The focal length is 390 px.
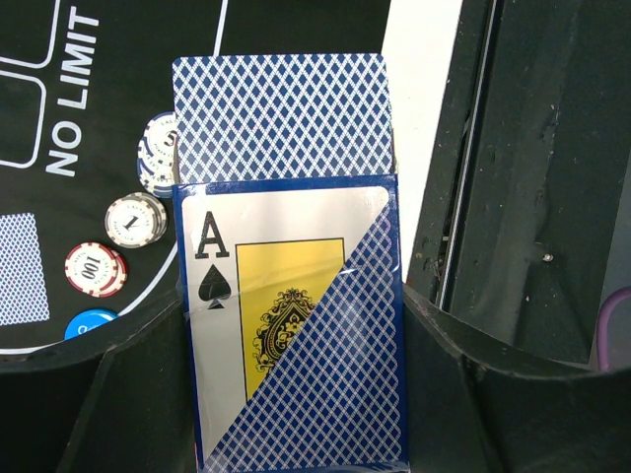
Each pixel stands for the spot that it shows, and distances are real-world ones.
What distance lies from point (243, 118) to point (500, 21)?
31.0 cm

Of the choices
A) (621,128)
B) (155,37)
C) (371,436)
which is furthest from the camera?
(621,128)

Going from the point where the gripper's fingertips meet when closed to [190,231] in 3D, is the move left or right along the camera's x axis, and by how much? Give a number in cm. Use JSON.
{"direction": "left", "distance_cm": 2.9}

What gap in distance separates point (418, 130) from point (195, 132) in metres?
0.250

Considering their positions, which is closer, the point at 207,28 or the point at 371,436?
the point at 371,436

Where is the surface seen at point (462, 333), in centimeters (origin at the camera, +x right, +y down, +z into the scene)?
(3.4, 2.1, 8.8)

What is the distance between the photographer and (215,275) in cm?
10.9

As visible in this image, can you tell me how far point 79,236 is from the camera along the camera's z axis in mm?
310

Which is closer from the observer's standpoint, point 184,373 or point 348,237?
point 184,373

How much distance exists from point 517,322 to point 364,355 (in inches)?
10.84

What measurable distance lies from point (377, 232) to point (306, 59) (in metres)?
0.054

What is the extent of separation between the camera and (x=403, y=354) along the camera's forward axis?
0.077 meters

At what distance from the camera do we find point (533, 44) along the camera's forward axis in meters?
0.321

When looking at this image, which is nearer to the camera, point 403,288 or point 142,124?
point 403,288

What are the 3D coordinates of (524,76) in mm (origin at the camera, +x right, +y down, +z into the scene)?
(177, -138, 322)

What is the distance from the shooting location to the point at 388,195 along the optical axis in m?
0.112

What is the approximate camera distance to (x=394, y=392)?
72 mm

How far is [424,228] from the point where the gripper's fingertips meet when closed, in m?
0.205

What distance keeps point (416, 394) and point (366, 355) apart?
0.051m

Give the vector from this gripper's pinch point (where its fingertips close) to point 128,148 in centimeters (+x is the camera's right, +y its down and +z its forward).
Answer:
(-14.3, -9.1, 15.8)

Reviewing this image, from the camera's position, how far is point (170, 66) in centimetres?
30.6

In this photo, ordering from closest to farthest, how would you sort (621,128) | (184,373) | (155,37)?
(184,373)
(155,37)
(621,128)

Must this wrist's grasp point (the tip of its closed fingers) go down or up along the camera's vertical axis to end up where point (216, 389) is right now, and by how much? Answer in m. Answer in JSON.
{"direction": "down", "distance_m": 0.021}

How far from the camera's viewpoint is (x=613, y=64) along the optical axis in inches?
12.79

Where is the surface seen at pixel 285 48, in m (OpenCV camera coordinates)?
(-0.022, -0.154, 0.310)

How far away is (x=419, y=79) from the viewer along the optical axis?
1.041ft

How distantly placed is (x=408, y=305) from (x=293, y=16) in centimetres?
28.5
